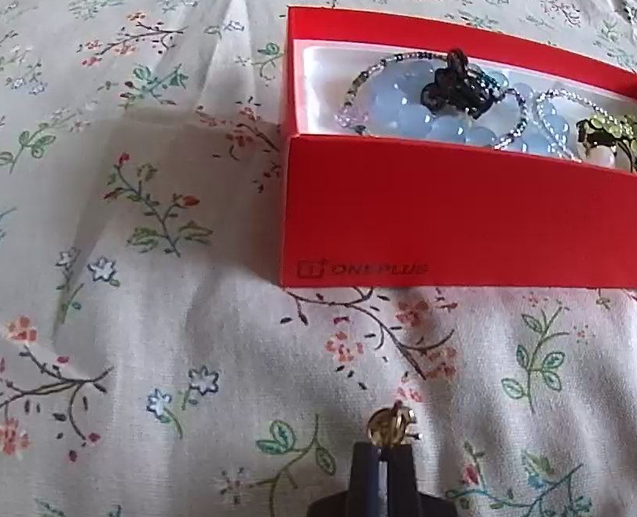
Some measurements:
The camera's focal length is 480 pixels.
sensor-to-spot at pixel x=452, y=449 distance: 5 inches
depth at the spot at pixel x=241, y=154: 7 inches
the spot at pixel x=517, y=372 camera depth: 6 inches
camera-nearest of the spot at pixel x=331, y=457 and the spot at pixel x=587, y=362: The spot at pixel x=331, y=457
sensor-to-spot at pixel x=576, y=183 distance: 5 inches
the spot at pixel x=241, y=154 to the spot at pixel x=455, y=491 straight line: 6 inches
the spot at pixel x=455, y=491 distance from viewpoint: 5 inches
